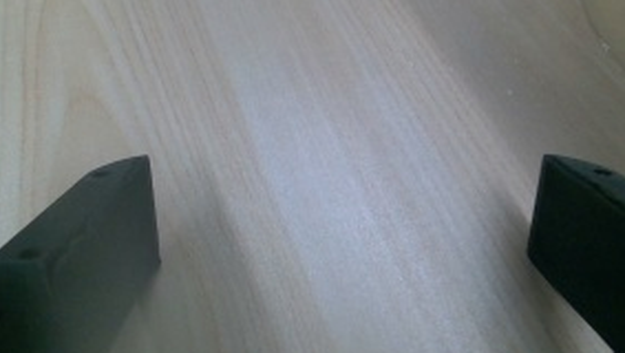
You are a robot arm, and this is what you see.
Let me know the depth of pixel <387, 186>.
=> Estimated at 11.1 centimeters.
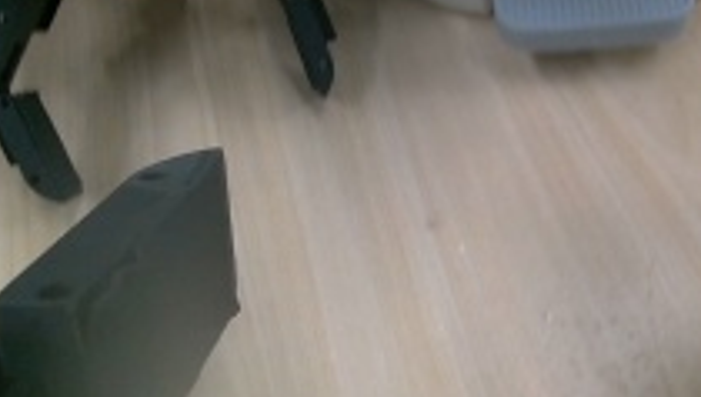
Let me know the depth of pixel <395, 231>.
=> Estimated at 23.9 centimeters.
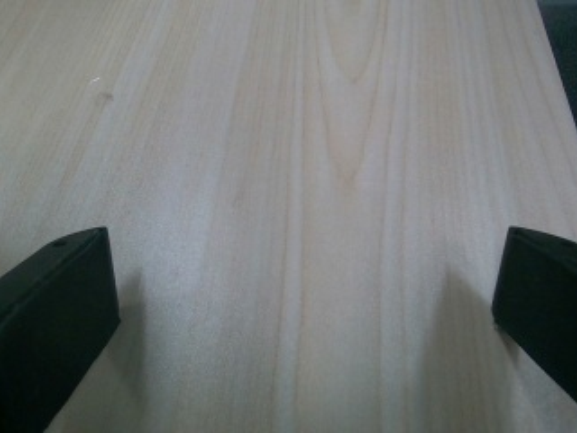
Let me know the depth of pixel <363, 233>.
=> Estimated at 10.7 centimeters.
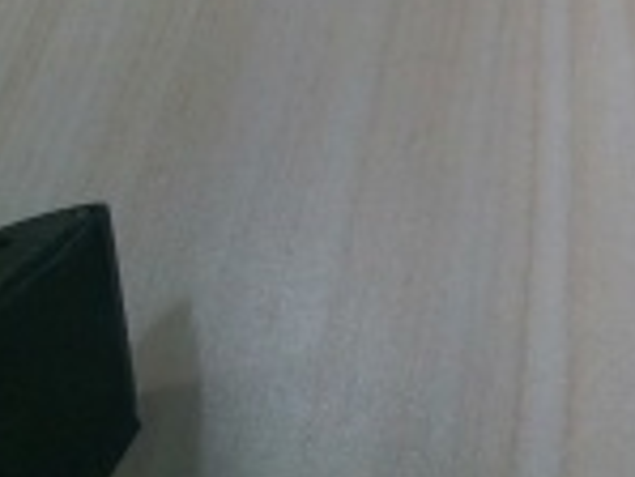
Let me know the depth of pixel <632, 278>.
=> Estimated at 9.8 centimeters.
